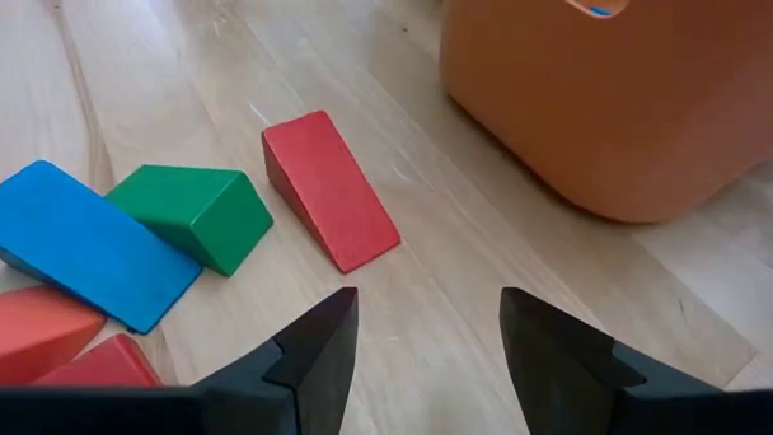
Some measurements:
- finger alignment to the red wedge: Left: 3.6 centimeters, up: 1.4 centimeters.
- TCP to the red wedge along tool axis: 6.1 centimeters.
